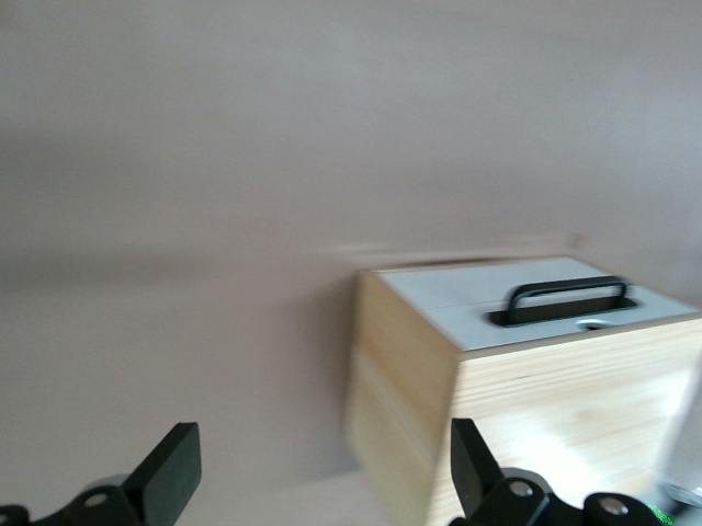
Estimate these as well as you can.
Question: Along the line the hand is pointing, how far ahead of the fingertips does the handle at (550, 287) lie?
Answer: 10.0 in.

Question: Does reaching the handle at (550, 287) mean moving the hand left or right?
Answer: Right.

